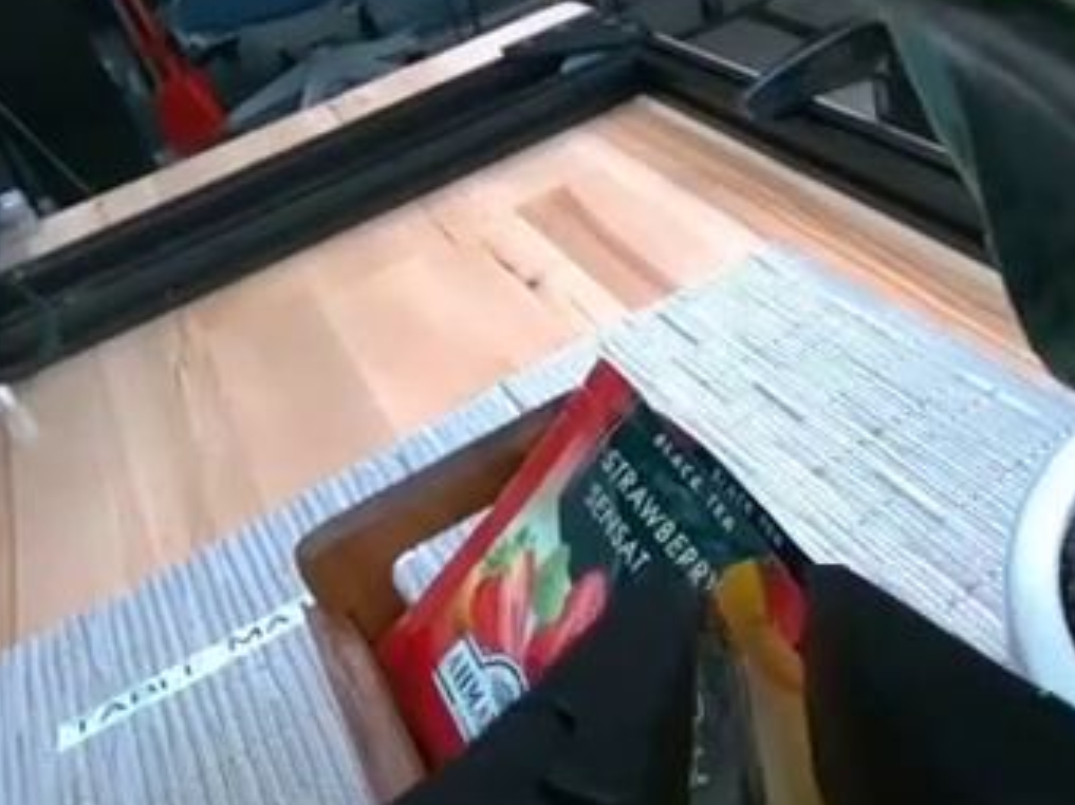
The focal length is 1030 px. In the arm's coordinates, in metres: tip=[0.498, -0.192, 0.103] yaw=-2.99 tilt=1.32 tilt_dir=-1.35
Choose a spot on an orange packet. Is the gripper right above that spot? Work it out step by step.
Orange packet: pixel (749, 803)
Going straight down, the gripper lands: below the picture
Error right in the picture ≈ -0.008 m
Error up in the picture ≈ -0.007 m (as if seen from straight overhead; perspective puts the point's pixel above the landing spot)
Picture right, in the arm's axes = (cos(yaw), sin(yaw)) = (cos(-2.99), sin(-2.99)) = (-0.989, -0.151)
Picture up, in the arm's axes = (-sin(yaw), cos(yaw)) = (0.151, -0.989)
Move = error right × picture right + error up × picture up = -0.008 × (-0.989, -0.151) + (-0.007) × (0.151, -0.989) = (0.007, 0.008) m
Goal = tip + move = (0.498, -0.192) + (0.007, 0.008) = (0.505, -0.184) m
Length of the move = √(0.007² + 0.008²) = 0.011 m
Lined up (within 0.02 m)? 0.011 < 0.02, so yes
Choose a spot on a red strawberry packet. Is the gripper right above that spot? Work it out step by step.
Red strawberry packet: pixel (553, 584)
Going straight down, the gripper lands: below the picture
Error right in the picture ≈ -0.043 m
Error up in the picture ≈ 0.051 m
Picture right, in the arm's axes = (cos(yaw), sin(yaw)) = (cos(-2.99), sin(-2.99)) = (-0.989, -0.151)
Picture up, in the arm's axes = (-sin(yaw), cos(yaw)) = (0.151, -0.989)
Move = error right × picture right + error up × picture up = -0.043 × (-0.989, -0.151) + 0.051 × (0.151, -0.989) = (0.050, -0.044) m
Goal = tip + move = (0.498, -0.192) + (0.050, -0.044) = (0.548, -0.236) m
Length of the move = √(0.050² + (-0.044)²) = 0.067 m
Lined up (within 0.02 m)? 0.067 ≥ 0.02, so no
